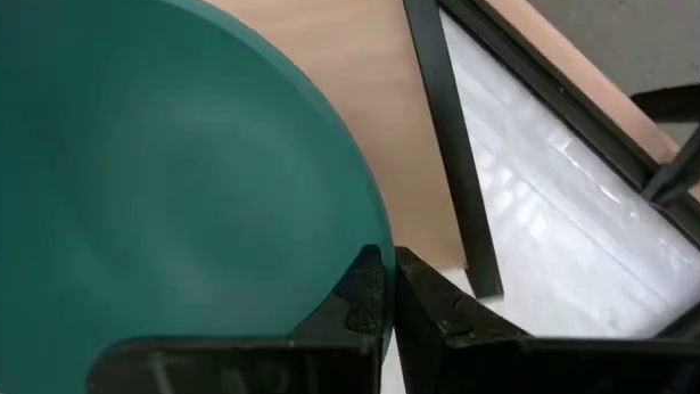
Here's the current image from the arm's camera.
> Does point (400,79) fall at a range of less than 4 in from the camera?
no
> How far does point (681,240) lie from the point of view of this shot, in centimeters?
around 29.4 cm
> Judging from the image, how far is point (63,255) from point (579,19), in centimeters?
around 118.0 cm
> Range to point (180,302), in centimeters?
around 14.7 cm
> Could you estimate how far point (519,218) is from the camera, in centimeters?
around 31.5 cm
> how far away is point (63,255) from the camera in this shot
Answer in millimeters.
around 140 mm
